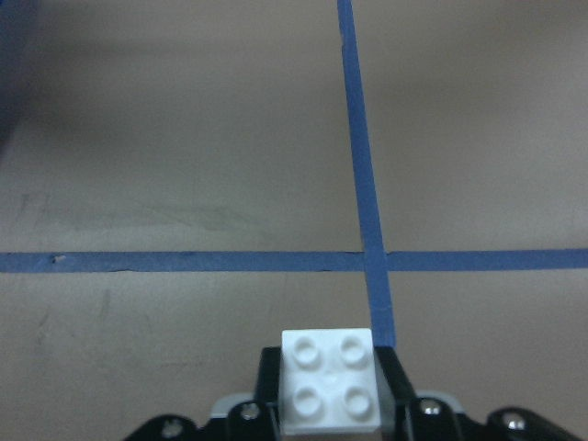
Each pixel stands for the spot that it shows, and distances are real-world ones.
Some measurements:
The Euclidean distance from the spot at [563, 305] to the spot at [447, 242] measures 5.6cm.
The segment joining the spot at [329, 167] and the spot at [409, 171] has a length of 4.2cm.
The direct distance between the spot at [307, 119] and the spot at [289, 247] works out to 8.1cm.
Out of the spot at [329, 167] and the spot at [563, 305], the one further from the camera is the spot at [329, 167].
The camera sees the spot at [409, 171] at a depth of 22.5cm.
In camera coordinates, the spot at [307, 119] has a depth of 24.2cm.
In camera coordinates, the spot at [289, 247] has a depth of 20.2cm.
